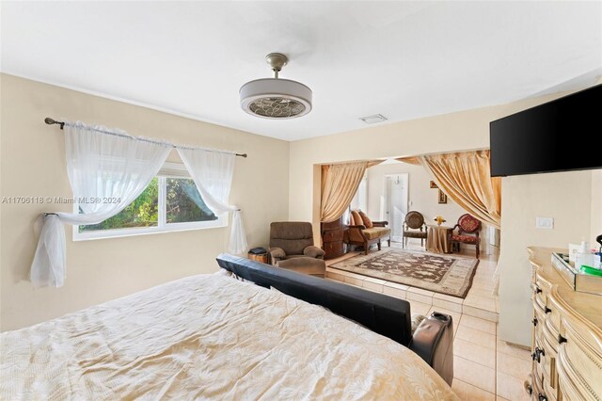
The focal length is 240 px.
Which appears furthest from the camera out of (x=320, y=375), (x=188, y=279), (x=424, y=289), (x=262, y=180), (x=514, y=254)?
(x=262, y=180)

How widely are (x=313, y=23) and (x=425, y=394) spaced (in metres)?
1.91

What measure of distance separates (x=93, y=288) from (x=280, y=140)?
10.9 feet

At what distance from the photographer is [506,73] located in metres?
1.97

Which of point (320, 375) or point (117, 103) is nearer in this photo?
point (320, 375)

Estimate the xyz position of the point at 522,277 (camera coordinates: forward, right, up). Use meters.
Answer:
(2.42, 2.21, -0.77)

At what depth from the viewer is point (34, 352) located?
1090mm

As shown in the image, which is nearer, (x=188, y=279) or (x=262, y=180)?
(x=188, y=279)

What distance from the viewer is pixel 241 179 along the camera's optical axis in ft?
12.6

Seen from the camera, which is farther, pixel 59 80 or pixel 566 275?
pixel 59 80

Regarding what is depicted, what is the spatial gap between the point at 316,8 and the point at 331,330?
1722 mm

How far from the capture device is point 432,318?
1.58 metres

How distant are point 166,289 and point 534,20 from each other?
2.91 meters

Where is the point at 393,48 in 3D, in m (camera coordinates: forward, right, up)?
(1.67, 0.64, 1.04)

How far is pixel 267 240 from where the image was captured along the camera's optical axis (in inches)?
168

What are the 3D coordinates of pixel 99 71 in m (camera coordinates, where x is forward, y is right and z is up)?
(2.02, -1.68, 1.08)

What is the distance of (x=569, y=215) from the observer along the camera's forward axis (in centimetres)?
222

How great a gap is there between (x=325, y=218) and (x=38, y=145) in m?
3.75

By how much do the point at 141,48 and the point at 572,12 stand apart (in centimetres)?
261

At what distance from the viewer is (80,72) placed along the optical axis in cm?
206

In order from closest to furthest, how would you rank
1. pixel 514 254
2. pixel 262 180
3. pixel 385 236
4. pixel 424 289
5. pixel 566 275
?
pixel 566 275, pixel 514 254, pixel 424 289, pixel 262 180, pixel 385 236

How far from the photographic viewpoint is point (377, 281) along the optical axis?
3.66 m

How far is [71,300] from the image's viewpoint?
2359mm
